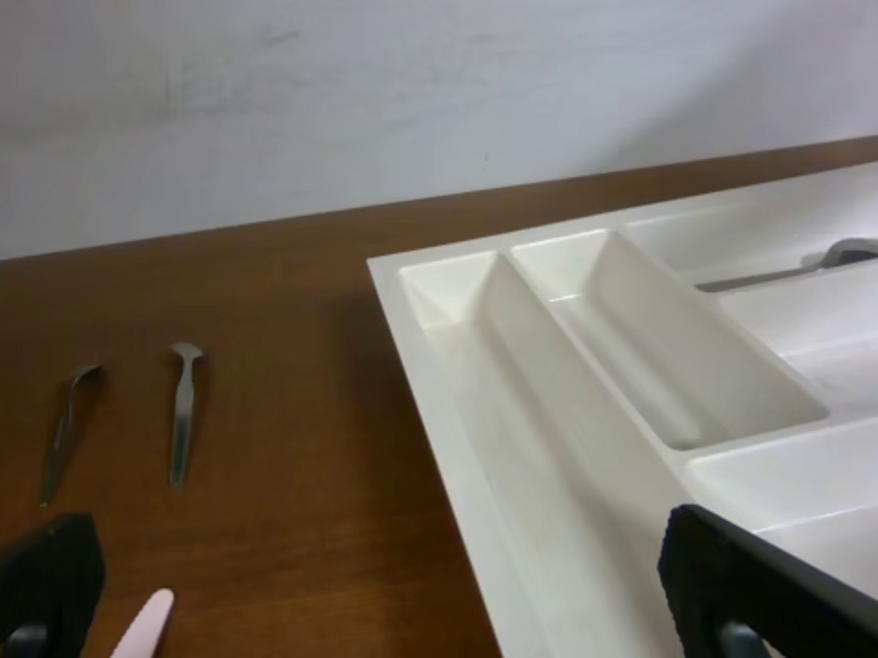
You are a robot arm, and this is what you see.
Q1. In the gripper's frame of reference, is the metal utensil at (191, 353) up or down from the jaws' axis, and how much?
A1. down by 13.0 centimeters

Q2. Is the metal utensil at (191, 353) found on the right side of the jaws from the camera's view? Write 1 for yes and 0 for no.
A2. 0

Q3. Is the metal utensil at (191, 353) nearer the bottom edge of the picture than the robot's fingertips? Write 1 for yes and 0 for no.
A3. 0

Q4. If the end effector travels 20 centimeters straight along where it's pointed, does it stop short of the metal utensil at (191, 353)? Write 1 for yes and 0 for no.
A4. 1

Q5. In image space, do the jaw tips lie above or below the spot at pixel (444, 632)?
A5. above

